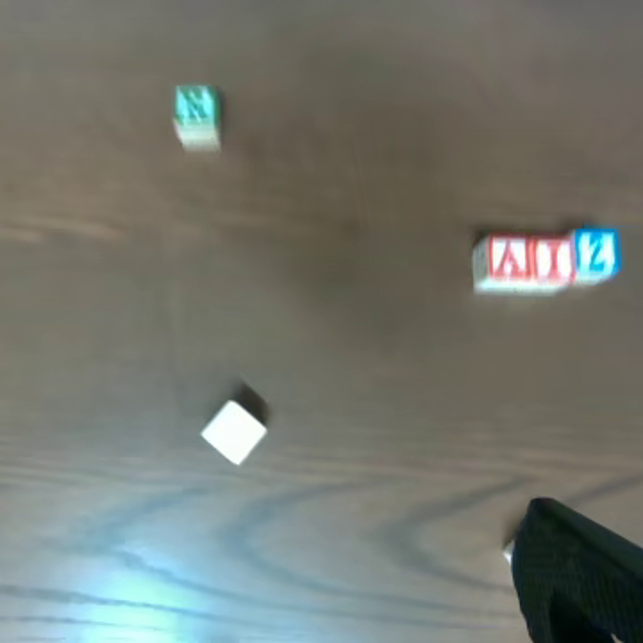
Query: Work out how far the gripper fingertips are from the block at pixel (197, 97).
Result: Estimated at 15 in.
